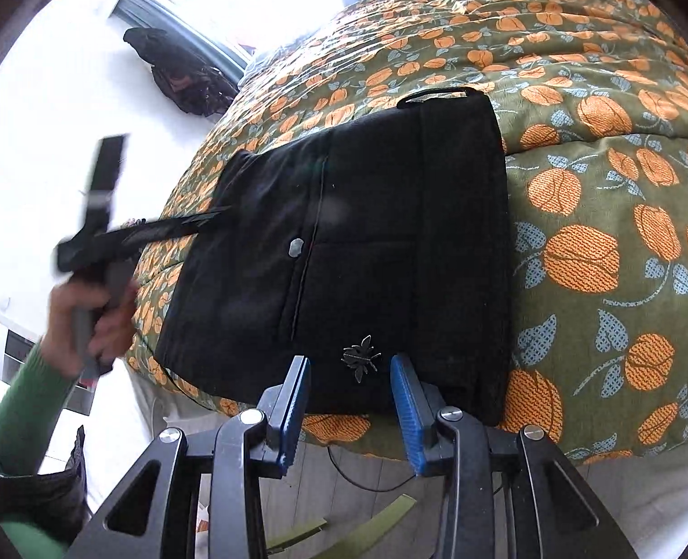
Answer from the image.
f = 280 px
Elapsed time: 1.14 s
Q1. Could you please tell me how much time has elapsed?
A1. 1.14 s

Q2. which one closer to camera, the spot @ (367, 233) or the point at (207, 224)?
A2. the spot @ (367, 233)

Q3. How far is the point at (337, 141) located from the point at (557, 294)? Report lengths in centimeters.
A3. 15.6 cm

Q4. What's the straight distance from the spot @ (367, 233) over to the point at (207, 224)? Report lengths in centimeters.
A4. 15.3 cm

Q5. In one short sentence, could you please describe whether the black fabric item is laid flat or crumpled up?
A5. The black fabric item is laid out mostly flat.

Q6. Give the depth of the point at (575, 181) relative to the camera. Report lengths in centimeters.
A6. 11.1 cm

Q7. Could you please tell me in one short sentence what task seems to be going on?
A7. Someone seems to be using handheld grippers to handle or fold a black fabric item on a bed.

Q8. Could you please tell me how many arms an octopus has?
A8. Eight arms

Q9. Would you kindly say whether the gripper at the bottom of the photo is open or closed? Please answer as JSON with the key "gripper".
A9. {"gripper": "open"}

